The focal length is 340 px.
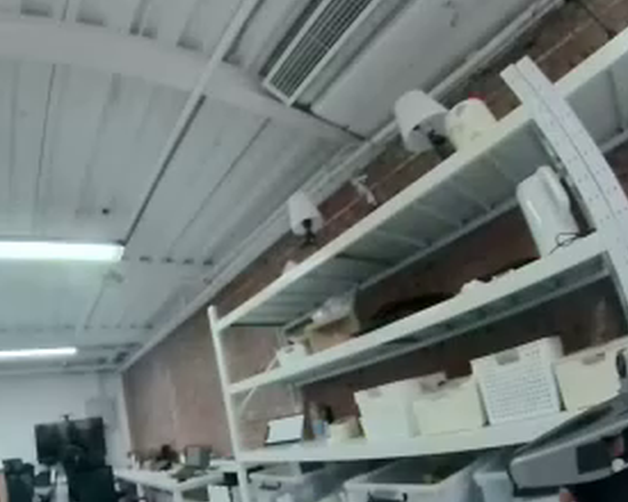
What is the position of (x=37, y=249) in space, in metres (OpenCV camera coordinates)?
(-1.706, -0.101, 1.743)

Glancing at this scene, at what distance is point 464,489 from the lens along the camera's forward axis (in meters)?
1.08

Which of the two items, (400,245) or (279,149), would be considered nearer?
(400,245)

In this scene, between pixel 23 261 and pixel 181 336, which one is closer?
pixel 23 261

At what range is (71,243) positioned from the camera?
1863 millimetres

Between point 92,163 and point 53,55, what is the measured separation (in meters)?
0.91

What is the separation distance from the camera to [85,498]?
214.9 centimetres

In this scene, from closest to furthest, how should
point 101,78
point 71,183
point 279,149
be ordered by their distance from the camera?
point 101,78 < point 71,183 < point 279,149

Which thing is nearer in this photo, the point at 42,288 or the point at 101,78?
the point at 101,78

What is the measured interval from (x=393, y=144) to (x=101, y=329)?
4.33 metres

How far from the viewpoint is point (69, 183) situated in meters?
1.93

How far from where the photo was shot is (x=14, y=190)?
1715 mm

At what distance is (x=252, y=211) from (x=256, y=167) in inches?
21.01

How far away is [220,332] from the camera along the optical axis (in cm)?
216.6

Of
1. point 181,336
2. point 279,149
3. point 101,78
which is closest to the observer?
point 101,78

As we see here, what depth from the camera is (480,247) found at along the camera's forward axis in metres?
1.82

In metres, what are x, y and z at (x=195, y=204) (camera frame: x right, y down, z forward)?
(-0.905, -0.399, 2.686)

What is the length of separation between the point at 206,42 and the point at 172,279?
8.027ft

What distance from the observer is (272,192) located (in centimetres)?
294.8

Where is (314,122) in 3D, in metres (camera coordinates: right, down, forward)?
(0.025, -0.742, 2.099)

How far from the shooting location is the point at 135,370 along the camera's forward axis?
4.81 m

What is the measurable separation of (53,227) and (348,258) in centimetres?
212.5

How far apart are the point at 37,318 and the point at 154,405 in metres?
2.12
